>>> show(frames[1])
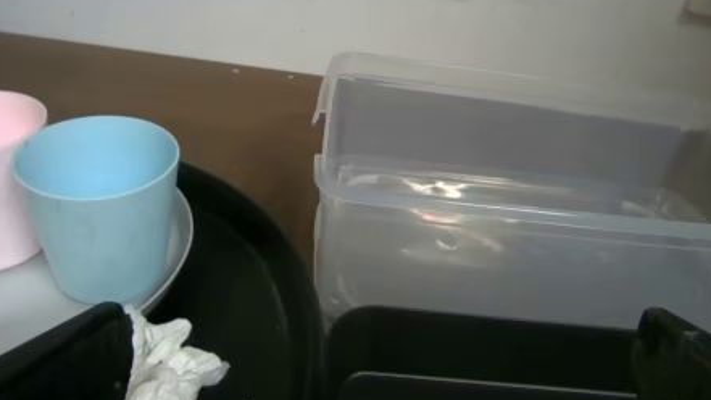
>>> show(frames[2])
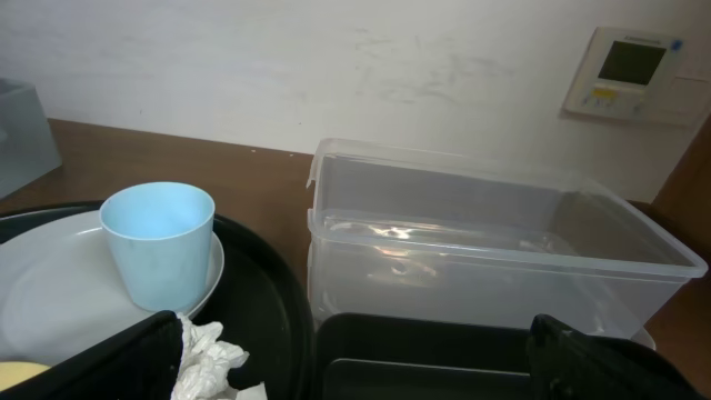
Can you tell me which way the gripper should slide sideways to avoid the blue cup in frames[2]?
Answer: Right.
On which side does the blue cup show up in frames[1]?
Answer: Left.
